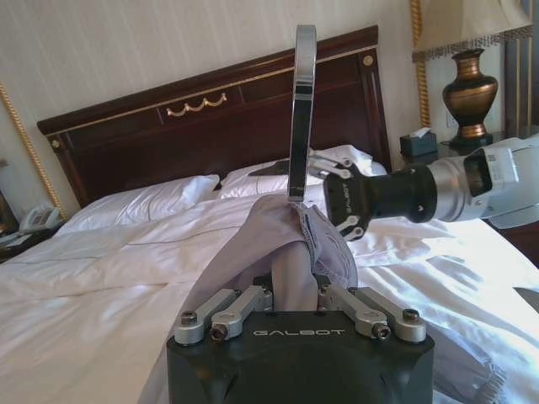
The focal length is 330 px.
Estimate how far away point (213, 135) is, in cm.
186.1
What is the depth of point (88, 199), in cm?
211.7
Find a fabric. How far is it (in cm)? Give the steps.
Pixel: (157, 201)
Edge pixels: (67, 222), (213, 189)
Span in the image = √((213 - 67)² + (222 - 189)²) = 150 px
Actual span ≈ 78.2 cm
Distance = focal length × actual span / span in the image = 330 × 78.2 / 150 = 172.0 cm
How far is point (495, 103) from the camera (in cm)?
165.3
